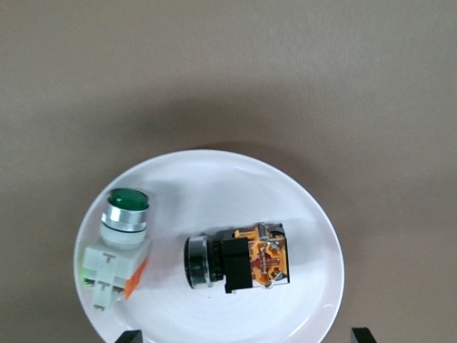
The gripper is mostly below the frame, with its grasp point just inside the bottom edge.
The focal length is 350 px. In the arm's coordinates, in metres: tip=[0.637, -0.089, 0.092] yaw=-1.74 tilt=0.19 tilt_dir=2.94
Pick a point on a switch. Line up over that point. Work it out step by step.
Switch: at (239, 258)
Going straight down, the gripper lands at: (253, 266)
Offset right in the picture ≈ -0.009 m
Offset up in the picture ≈ 0.006 m
Picture right, in the arm's axes = (cos(yaw), sin(yaw)) = (cos(-1.74), sin(-1.74)) = (-0.168, -0.986)
Picture up, in the arm's axes = (-sin(yaw), cos(yaw)) = (0.986, -0.168)
Move = offset right × picture right + offset up × picture up = -0.009 × (-0.168, -0.986) + 0.006 × (0.986, -0.168) = (0.007, 0.008) m
New position = tip + move = (0.637, -0.089) + (0.007, 0.008) = (0.644, -0.081) m
Length of the move = √(0.007² + 0.008²) = 0.011 m
Already lined up (within 0.02 m)? 0.011 < 0.02, so yes
